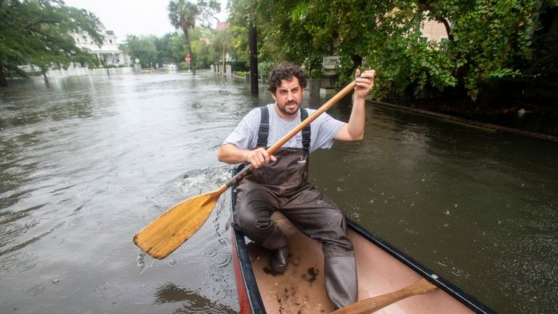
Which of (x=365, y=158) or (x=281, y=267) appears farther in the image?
(x=365, y=158)

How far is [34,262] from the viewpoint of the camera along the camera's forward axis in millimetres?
3107

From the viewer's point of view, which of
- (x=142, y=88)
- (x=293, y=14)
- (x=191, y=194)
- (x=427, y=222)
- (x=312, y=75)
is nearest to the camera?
(x=427, y=222)

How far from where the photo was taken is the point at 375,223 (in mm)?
3846

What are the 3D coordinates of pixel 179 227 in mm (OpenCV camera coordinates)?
(-970, 686, 2838)

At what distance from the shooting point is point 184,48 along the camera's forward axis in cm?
7144

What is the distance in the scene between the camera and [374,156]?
6.36 meters

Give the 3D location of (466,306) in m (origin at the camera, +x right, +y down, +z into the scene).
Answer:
(1.12, 0.89, 1.73)

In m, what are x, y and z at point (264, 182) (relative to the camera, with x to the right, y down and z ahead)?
(-0.14, 0.23, 2.72)

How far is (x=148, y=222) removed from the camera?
153 inches

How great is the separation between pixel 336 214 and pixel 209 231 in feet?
6.26

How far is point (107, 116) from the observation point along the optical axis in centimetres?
1055

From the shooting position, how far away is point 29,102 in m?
14.2

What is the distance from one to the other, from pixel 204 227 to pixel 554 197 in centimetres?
541

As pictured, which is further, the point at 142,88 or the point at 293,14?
the point at 142,88

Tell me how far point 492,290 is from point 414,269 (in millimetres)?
1338

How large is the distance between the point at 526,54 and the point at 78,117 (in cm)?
1372

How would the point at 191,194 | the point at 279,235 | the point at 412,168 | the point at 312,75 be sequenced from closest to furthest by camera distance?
the point at 279,235
the point at 191,194
the point at 412,168
the point at 312,75

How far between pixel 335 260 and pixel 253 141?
1267 millimetres

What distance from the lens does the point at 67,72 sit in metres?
43.2

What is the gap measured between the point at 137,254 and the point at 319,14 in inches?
325

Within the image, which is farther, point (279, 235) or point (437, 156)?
point (437, 156)

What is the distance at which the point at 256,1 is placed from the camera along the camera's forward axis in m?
12.3
